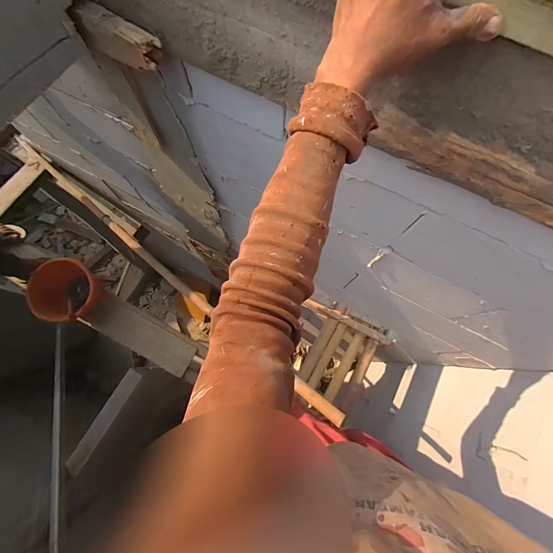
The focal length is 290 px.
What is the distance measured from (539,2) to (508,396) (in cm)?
107.1

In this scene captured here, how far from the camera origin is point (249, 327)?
0.778ft

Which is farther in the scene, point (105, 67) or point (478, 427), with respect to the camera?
point (478, 427)

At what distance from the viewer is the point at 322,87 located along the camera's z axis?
0.231m

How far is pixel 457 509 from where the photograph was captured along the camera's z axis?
13.03 inches

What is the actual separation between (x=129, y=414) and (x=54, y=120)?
4.029 ft

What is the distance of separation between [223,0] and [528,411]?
1.174 meters

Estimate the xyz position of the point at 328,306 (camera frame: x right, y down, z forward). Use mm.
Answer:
(247, 142, 1370)

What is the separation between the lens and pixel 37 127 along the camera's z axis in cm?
118.4

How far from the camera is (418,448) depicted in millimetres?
1198

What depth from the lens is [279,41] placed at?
34.5cm

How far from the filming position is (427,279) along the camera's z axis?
0.728 metres

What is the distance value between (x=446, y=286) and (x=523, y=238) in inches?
9.96

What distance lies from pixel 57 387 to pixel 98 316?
0.650 meters

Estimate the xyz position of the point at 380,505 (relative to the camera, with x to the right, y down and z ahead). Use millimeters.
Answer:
(100, 221, 280)

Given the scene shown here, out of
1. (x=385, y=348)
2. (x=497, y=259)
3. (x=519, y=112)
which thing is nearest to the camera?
(x=519, y=112)

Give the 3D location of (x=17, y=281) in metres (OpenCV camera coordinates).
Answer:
(-1.144, 0.023, 1.258)

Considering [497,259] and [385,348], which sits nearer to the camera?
[497,259]

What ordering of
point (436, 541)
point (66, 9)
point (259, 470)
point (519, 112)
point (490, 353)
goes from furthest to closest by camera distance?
point (490, 353)
point (66, 9)
point (519, 112)
point (436, 541)
point (259, 470)

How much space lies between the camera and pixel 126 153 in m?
0.955

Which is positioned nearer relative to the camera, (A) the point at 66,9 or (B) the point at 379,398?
(A) the point at 66,9

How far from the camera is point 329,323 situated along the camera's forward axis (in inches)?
55.78

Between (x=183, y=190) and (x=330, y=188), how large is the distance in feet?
2.835
